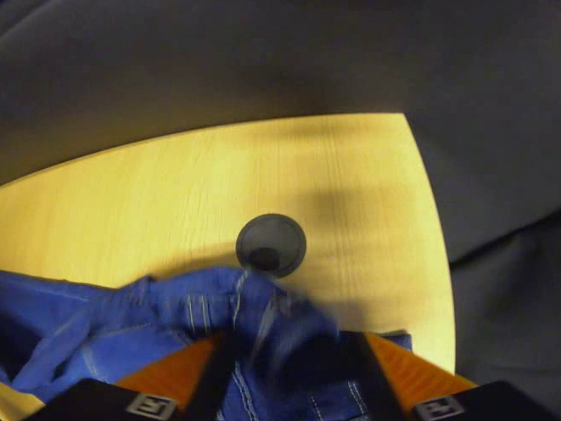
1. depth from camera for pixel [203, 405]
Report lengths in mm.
~67 mm
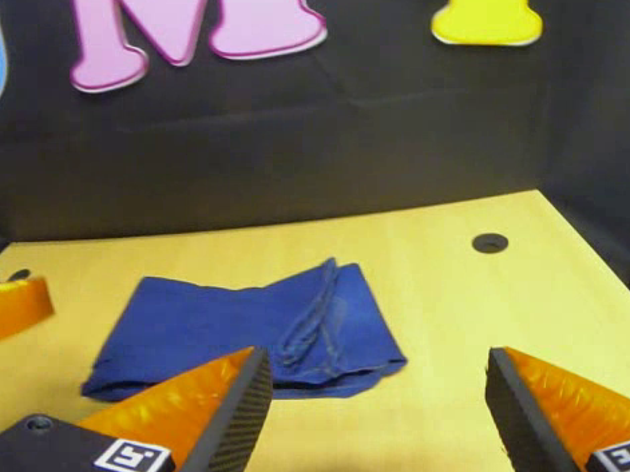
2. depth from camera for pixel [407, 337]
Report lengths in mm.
~475 mm
